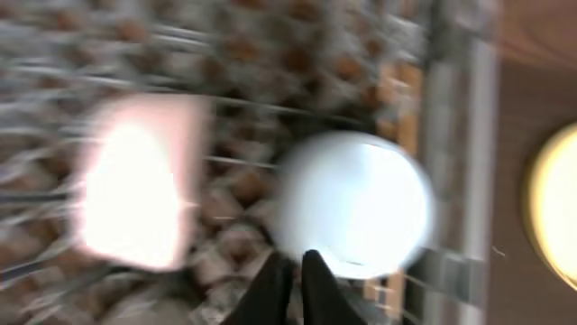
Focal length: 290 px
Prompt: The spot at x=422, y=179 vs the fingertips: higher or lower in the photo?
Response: Higher.

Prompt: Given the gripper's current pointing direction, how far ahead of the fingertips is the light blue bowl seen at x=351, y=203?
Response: ~87mm.

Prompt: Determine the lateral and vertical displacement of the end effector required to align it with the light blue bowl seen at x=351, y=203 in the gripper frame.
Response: Right 39mm and down 34mm.

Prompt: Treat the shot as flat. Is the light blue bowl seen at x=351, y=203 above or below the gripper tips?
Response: Above.

